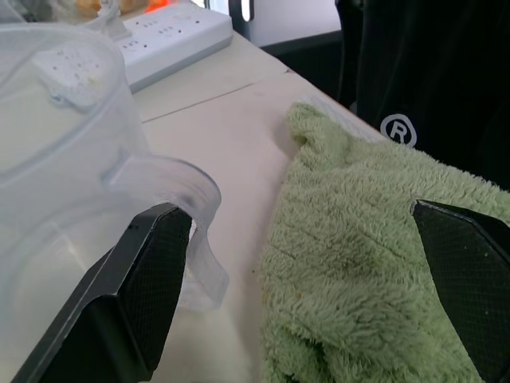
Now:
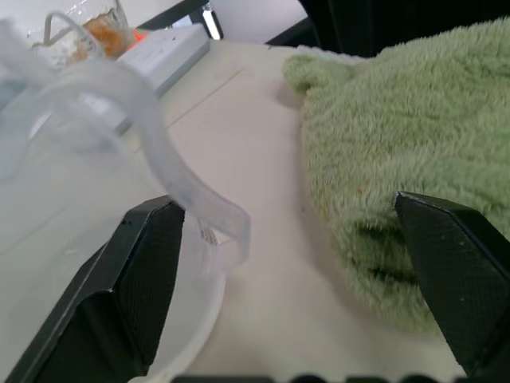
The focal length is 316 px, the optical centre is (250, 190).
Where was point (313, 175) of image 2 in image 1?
[270, 253]
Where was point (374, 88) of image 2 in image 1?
[357, 192]
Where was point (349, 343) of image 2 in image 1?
out of view
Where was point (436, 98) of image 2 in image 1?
[405, 237]
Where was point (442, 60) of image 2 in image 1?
[424, 202]
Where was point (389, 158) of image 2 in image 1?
[341, 276]
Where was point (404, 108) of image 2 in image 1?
[374, 233]
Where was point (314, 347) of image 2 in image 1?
out of view
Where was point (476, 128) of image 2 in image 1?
[424, 284]
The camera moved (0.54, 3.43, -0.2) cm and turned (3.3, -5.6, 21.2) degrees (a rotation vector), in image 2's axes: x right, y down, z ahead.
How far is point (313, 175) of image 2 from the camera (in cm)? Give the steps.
In image 1: (270, 253)
Lens distortion: small
Corrected for the turn = (270, 253) rotated by (-3.3, 5.6, -21.2) degrees = (327, 255)
Parallax in y = 255 - 175 = 80 px
Pixels from centre = 255 - 190 = 65 px
Depth = (focal length × move down - pixels from centre × move ahead) / parallax = (316 × 3.43 - 65 × (-0.2)) / 80 = (1083.88 - (-13)) / 80 = 1096.88 / 80 = 13.7 cm
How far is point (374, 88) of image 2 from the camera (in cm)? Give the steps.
In image 1: (357, 192)
Lens distortion: small
Corrected for the turn = (357, 192) rotated by (-3.3, 5.6, -21.2) degrees = (388, 164)
Parallax in y = 164 - 88 = 76 px
Pixels from centre = 164 - 190 = -26 px
Depth = (focal length × move down - pixels from centre × move ahead) / parallax = (316 × 3.43 - (-26) × (-0.2)) / 76 = (1083.88 - 5.2) / 76 = 1078.68 / 76 = 14.2 cm
